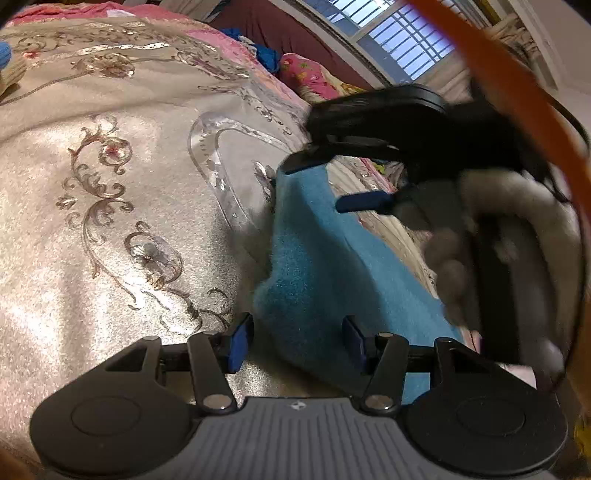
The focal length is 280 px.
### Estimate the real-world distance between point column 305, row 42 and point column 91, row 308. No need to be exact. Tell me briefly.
From point column 305, row 42 to point column 91, row 308 it is 233 cm.

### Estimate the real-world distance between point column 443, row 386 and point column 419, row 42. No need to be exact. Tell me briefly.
From point column 443, row 386 to point column 419, row 42 it is 299 cm.

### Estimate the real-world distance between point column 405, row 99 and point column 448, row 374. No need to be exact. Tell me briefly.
From point column 405, row 99 to point column 448, row 374 it is 11 cm.

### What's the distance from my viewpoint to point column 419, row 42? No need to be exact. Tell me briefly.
Point column 419, row 42 appears at a camera distance of 187 cm.

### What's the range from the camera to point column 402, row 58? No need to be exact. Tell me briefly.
Looking through the camera, point column 402, row 58 is about 199 cm away.

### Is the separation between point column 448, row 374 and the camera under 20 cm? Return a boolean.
True

